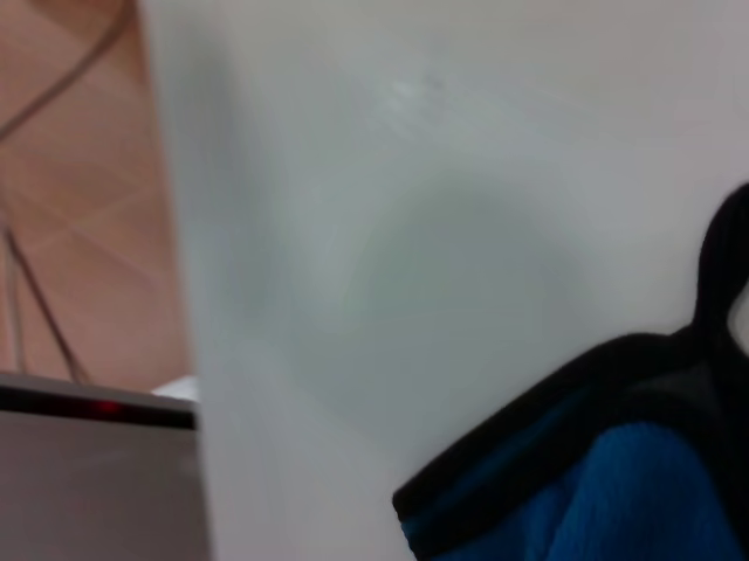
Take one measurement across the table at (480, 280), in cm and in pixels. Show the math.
True size ≈ 18.9 cm
Endpoints: (185, 280), (694, 280)
Size in the image = 694 − 185 = 509 px
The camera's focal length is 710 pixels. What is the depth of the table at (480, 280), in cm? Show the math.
Depth = focal length × true size ÷ size in the image = 710 × 18.9 ÷ 509 = 26.4 cm
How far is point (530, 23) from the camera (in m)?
0.246
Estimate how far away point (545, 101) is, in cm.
23.8
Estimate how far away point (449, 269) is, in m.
0.241
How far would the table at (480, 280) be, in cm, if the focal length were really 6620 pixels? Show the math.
Depth = focal length × true size ÷ size in the image = 6620 × 18.9 ÷ 509 = 245.8 cm
